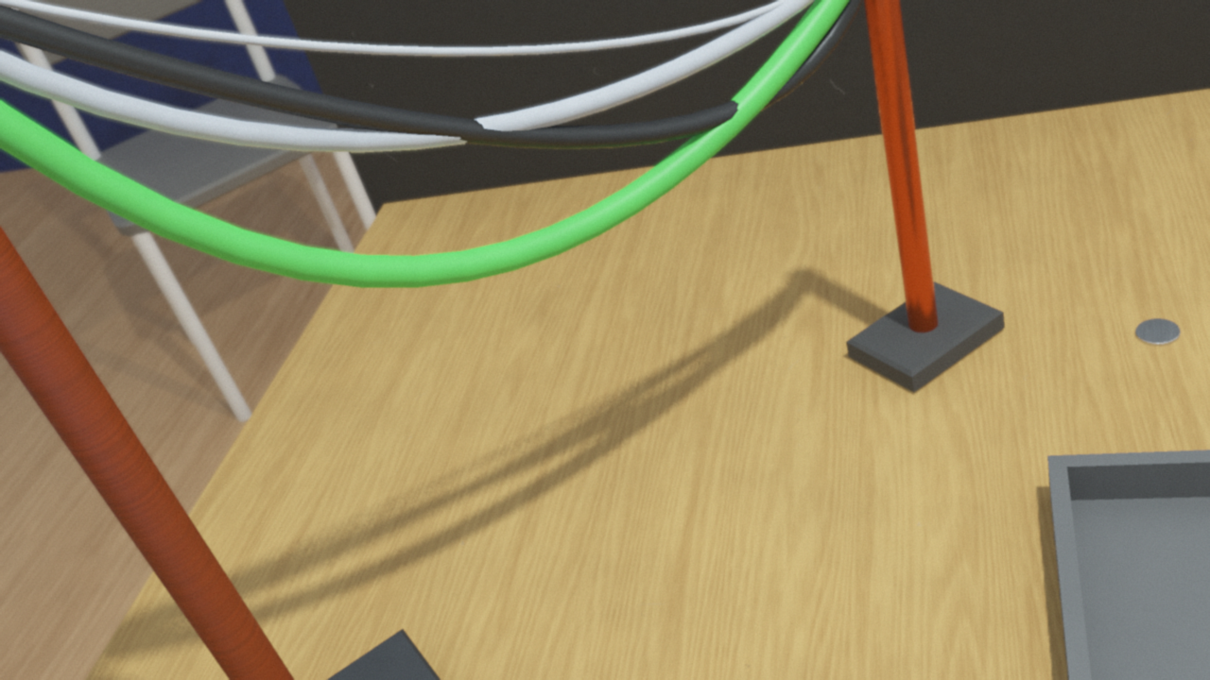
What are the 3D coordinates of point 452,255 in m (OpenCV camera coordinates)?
(-0.061, -0.034, 0.475)

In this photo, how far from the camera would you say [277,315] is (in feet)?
8.505

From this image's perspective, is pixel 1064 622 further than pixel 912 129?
No

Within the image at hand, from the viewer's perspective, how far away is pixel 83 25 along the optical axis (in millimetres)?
2231

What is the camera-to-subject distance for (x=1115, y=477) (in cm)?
53.4

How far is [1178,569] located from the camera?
0.503 meters

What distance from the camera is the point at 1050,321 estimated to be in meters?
0.657

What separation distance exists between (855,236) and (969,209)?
2.94 inches

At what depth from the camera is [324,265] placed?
0.441m

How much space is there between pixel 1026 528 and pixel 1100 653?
0.252 feet

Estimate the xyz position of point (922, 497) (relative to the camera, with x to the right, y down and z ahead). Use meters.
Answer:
(0.155, 0.077, 0.578)

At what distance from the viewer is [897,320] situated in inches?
26.33

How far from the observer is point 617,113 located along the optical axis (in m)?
0.903

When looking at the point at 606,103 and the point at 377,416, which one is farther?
the point at 377,416

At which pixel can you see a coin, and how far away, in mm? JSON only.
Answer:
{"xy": [1157, 331], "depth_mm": 625}

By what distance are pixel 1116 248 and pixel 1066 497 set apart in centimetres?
23.2

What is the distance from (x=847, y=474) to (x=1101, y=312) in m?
0.179

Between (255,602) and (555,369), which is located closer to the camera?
(255,602)
